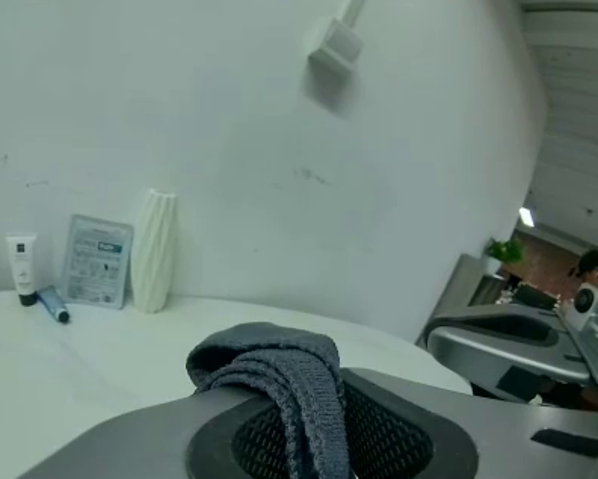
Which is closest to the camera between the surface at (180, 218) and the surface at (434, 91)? the surface at (180, 218)
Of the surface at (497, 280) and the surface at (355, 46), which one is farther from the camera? the surface at (497, 280)
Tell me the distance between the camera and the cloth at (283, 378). 0.077 m
